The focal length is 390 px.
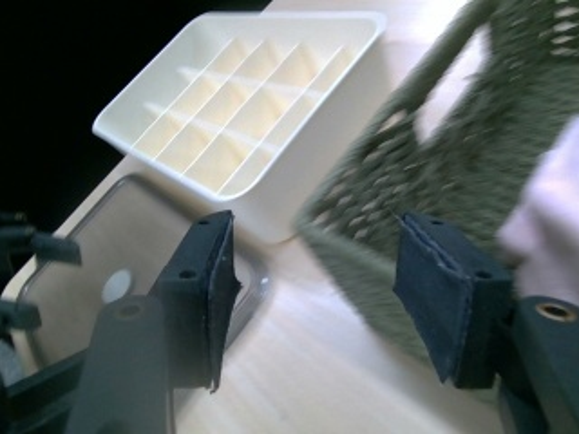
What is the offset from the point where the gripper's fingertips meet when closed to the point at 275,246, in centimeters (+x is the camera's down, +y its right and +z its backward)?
(1.9, -1.8, -21.3)

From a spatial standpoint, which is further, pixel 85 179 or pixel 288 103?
pixel 85 179

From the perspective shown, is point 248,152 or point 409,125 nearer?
point 409,125

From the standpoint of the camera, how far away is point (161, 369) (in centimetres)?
5.5

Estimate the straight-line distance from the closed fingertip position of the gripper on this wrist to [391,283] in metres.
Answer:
0.047

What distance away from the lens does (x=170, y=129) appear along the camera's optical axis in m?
0.441

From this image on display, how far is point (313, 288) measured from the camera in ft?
0.945

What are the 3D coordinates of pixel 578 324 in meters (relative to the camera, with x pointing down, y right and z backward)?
(0.017, 0.045, -0.062)

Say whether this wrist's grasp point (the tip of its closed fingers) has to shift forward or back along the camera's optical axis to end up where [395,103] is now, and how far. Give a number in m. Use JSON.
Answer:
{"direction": "forward", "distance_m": 0.077}

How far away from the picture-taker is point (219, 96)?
1.366 ft

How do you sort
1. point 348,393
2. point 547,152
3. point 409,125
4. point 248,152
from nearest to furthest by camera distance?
point 409,125
point 348,393
point 547,152
point 248,152

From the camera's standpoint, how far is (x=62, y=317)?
0.399 m

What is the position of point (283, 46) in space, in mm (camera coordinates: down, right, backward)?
(-183, -7, -419)

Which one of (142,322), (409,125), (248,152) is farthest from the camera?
(248,152)

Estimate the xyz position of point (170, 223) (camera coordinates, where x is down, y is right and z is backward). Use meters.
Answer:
(0.007, -0.123, -0.403)

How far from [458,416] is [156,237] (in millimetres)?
308

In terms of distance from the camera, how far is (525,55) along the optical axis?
0.275 metres

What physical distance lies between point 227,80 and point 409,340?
1.069 ft

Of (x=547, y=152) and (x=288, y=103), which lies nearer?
(x=547, y=152)

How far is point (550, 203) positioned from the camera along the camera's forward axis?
17.4 cm

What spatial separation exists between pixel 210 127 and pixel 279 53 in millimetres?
124

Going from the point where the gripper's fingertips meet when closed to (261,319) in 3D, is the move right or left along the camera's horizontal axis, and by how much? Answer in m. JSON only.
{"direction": "left", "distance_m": 0.028}

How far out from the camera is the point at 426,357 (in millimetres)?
213

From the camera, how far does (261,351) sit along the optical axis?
0.279 meters

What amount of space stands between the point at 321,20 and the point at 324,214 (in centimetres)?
24.9

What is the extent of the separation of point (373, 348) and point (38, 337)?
0.348 metres
